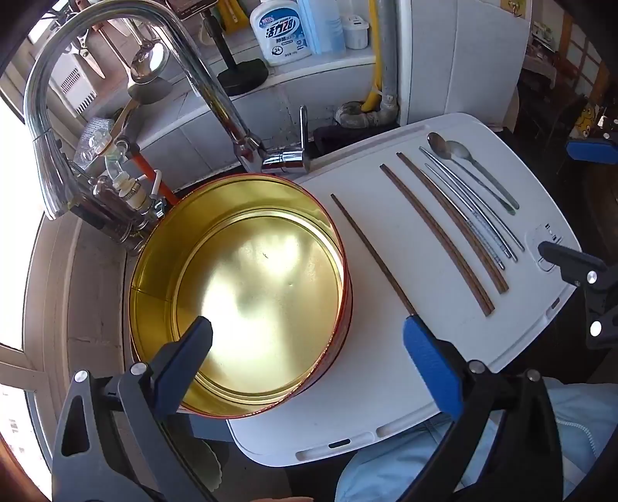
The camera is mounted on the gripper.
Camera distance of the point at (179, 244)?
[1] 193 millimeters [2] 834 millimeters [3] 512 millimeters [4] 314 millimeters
[4] 314 millimeters

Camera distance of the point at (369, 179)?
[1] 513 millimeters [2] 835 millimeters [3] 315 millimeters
[3] 315 millimeters

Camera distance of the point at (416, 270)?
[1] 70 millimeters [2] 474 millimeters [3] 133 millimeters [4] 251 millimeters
[4] 251 millimeters

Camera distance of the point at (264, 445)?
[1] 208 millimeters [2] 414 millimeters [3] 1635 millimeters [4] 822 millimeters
[1] 208 millimeters

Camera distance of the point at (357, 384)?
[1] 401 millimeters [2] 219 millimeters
[2] 219 millimeters

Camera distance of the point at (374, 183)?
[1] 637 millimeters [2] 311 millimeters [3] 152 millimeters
[2] 311 millimeters

